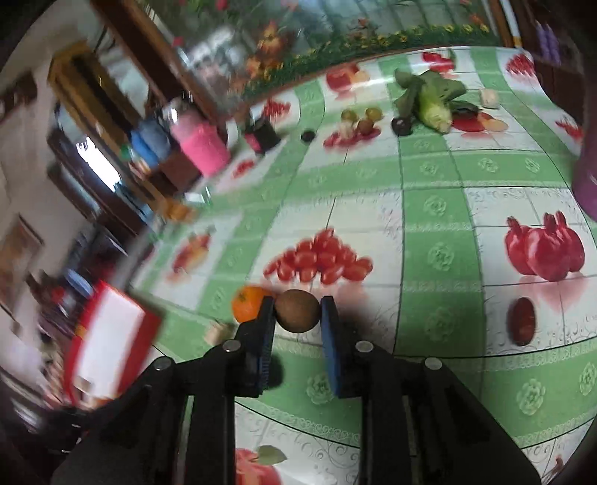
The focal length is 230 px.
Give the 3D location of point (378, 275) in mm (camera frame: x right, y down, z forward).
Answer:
(58, 21, 153)

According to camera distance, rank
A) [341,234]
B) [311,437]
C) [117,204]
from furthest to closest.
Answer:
1. [117,204]
2. [341,234]
3. [311,437]

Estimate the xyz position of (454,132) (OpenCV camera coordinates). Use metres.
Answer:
(0.193, -0.139, 0.205)

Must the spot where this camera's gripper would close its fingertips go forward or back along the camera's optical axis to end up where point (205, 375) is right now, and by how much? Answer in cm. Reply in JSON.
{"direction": "back", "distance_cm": 7.3}

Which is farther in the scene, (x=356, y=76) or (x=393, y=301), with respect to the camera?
(x=356, y=76)

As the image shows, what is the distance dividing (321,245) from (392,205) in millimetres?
73

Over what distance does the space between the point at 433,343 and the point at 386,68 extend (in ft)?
1.470

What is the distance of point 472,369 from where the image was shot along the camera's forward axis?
0.281ft

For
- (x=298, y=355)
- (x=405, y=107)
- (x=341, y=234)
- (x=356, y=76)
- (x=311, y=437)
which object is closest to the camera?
(x=311, y=437)

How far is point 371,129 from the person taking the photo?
10.86 inches

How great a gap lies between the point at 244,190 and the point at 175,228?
166 millimetres

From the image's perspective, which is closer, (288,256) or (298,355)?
(298,355)

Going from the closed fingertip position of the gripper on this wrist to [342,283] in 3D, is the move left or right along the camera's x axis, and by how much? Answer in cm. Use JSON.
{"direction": "right", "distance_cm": 3.3}

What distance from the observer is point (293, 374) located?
0.451 ft

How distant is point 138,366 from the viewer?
0.645ft

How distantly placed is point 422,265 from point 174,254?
0.337m

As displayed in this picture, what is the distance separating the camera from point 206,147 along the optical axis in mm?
414

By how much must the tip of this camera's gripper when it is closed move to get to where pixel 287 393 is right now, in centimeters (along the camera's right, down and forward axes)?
(-0.7, 6.1, 0.0)

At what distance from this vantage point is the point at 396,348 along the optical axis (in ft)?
0.388

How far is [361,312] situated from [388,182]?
0.426ft

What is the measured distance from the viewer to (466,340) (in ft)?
0.322

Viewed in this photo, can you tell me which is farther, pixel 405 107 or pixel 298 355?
pixel 405 107

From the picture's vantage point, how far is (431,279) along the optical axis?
0.433ft

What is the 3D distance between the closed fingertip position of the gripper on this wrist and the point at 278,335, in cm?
4.7

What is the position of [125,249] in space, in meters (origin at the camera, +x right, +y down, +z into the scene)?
(-2.925, 0.059, 3.152)

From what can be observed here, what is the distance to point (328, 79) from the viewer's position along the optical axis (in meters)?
0.376

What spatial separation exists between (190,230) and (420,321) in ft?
1.138
